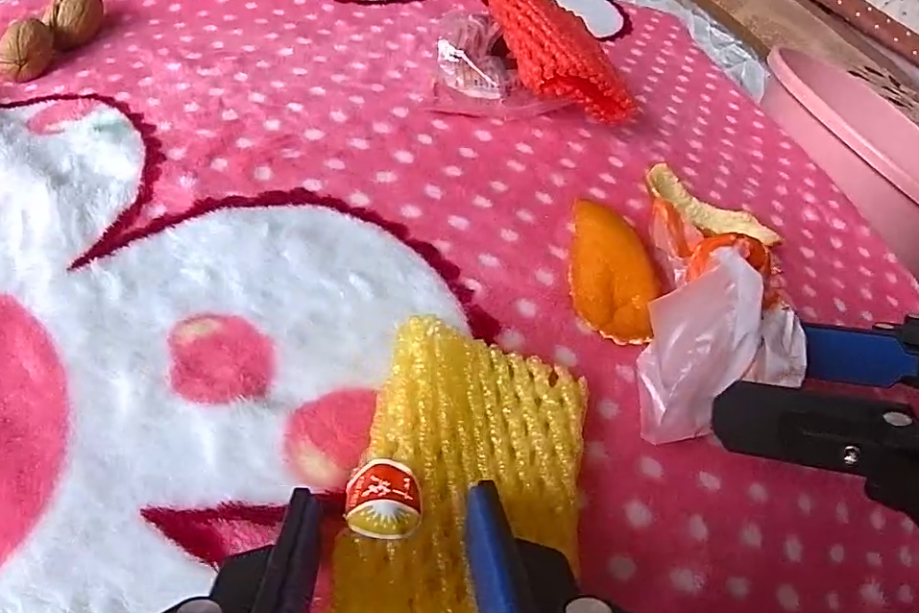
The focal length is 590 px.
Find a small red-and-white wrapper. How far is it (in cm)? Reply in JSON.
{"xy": [382, 499], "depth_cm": 11.8}
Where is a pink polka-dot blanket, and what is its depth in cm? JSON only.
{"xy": [220, 121], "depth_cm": 22.2}
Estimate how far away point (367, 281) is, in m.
0.179
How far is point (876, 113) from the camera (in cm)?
36.7
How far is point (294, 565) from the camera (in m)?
0.094
